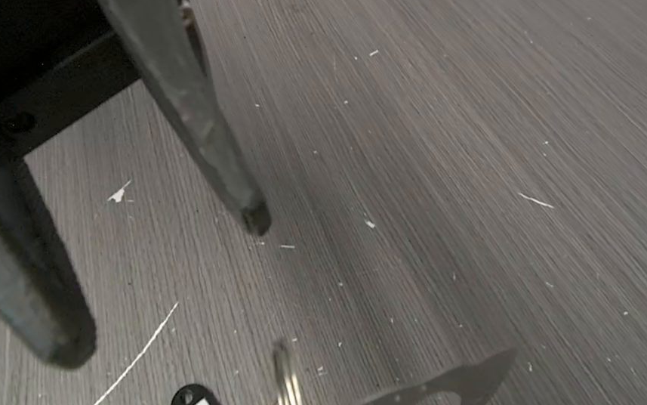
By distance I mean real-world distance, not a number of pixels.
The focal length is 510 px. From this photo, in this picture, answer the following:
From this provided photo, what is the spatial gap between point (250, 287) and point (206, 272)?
0.102 feet

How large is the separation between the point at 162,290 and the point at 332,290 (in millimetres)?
106

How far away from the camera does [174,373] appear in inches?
11.41

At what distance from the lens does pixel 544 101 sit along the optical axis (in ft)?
1.370

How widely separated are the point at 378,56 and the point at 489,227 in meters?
0.188

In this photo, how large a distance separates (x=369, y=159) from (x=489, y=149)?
92 mm

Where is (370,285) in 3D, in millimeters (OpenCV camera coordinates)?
(28, 47, 319)

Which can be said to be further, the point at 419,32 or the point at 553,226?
the point at 419,32

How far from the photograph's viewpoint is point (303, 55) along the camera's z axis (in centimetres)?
45.7

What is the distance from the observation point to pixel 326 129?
0.400 meters

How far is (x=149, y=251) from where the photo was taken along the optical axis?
336 mm

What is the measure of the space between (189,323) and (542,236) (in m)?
0.231

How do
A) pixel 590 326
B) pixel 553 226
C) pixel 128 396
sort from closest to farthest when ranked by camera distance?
pixel 128 396
pixel 590 326
pixel 553 226

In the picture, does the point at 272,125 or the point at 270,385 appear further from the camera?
the point at 272,125

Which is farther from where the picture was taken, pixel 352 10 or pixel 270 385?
pixel 352 10

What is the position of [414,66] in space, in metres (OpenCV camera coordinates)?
(0.080, -0.114, 0.446)

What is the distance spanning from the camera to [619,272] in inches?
12.73

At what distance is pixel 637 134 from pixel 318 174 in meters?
0.250

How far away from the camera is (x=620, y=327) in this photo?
302 mm

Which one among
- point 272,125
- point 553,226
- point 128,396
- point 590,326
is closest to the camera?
point 128,396

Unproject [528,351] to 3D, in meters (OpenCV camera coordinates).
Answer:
(0.115, 0.077, 0.294)

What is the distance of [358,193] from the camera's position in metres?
0.362

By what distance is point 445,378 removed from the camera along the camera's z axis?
28.1cm
